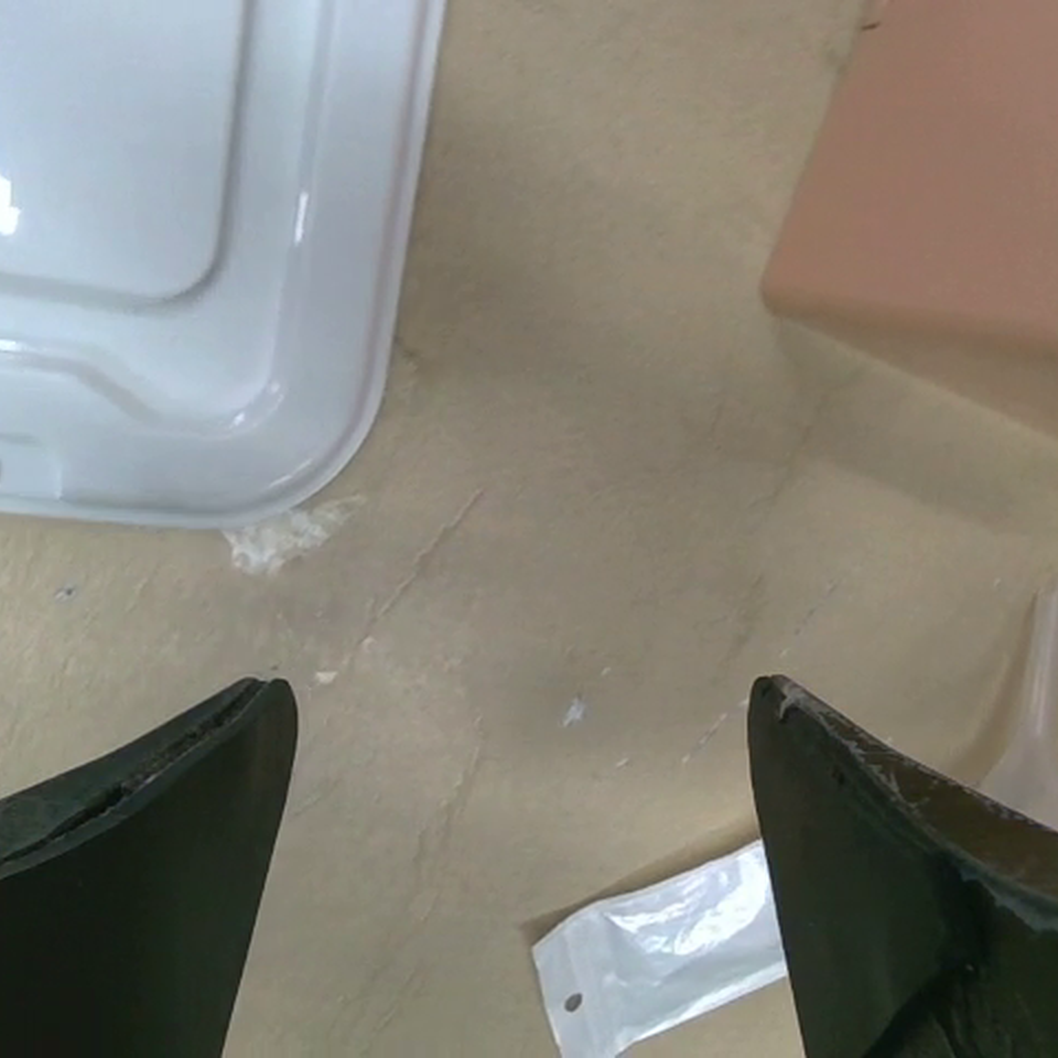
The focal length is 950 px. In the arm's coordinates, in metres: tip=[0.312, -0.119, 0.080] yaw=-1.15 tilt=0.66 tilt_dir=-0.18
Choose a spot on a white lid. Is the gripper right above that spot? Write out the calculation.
White lid: pixel (12, 225)
Where the gripper would land: (404, 567)
Gap right in the picture ≈ -0.065 m
Gap up in the picture ≈ 0.071 m
Picture right, in the arm's axes = (cos(yaw), sin(yaw)) = (cos(-1.15), sin(-1.15)) = (0.408, -0.913)
Picture up, in the arm's axes = (-sin(yaw), cos(yaw)) = (0.913, 0.408)
Move = gap right × picture right + gap up × picture up = -0.065 × (0.408, -0.913) + 0.071 × (0.913, 0.408) = (0.038, 0.088) m
Target = tip + move = (0.312, -0.119) + (0.038, 0.088) = (0.350, -0.031) m
Length of the move = √(0.038² + 0.088²) = 0.096 m
Lined up (within 0.02 m)? 0.096 ≥ 0.02, so no
